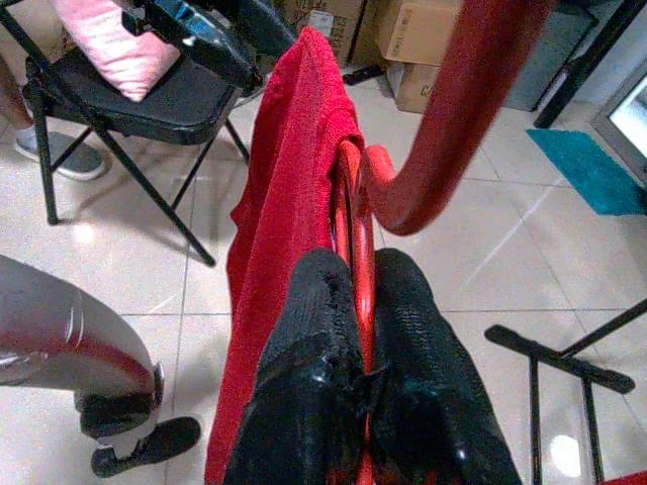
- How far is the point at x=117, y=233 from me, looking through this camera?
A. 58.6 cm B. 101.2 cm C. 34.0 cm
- B
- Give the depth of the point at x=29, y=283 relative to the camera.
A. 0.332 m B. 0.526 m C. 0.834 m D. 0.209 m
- A
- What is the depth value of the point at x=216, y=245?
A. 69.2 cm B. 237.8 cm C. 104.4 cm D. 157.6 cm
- C
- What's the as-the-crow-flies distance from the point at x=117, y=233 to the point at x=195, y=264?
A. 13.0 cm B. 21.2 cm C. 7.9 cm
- B
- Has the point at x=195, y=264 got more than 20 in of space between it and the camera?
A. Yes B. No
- A
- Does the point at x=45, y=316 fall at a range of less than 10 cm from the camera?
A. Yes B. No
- B
